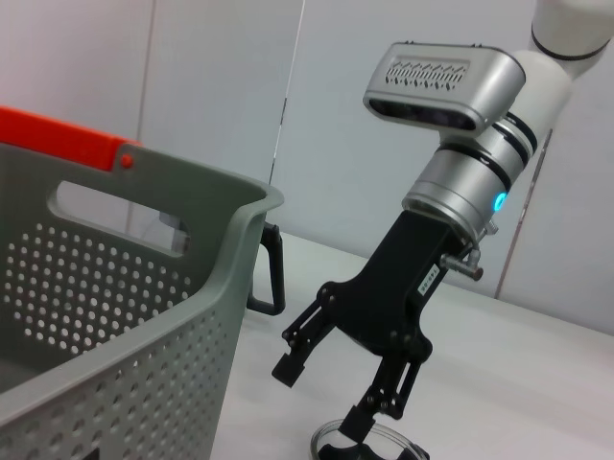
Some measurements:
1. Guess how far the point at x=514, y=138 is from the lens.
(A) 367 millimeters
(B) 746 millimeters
(A) 367 millimeters
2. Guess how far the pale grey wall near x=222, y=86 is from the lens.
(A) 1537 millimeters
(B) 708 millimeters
(B) 708 millimeters
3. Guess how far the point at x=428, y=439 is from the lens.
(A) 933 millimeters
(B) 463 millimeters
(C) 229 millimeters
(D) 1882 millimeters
(B) 463 millimeters
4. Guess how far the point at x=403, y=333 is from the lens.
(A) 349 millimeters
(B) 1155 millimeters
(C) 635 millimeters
(A) 349 millimeters
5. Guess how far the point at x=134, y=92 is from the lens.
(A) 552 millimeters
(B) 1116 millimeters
(A) 552 millimeters
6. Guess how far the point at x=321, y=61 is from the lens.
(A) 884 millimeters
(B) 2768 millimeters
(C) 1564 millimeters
(A) 884 millimeters
